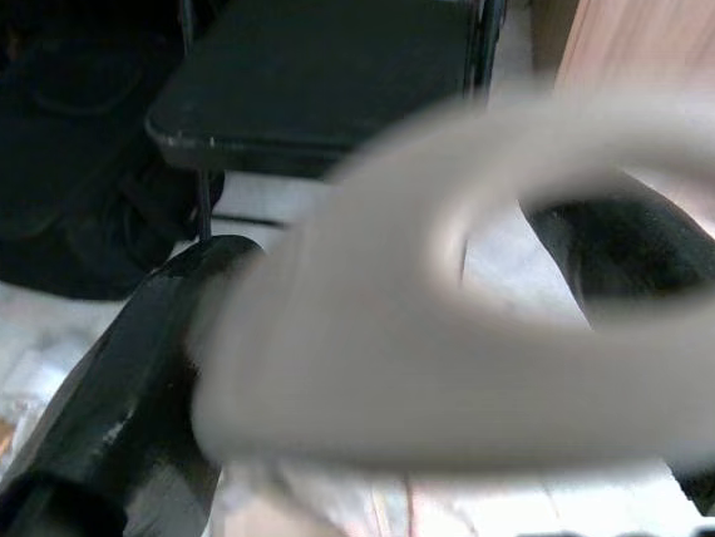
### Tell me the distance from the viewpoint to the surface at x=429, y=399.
~6.8 centimeters

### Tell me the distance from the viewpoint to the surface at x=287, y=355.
~7.7 centimeters

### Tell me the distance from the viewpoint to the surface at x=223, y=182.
~102.5 centimeters

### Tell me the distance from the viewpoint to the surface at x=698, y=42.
~82.1 centimeters

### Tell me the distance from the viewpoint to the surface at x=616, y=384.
~6.5 centimeters

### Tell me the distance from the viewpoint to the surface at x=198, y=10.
~70.4 centimeters

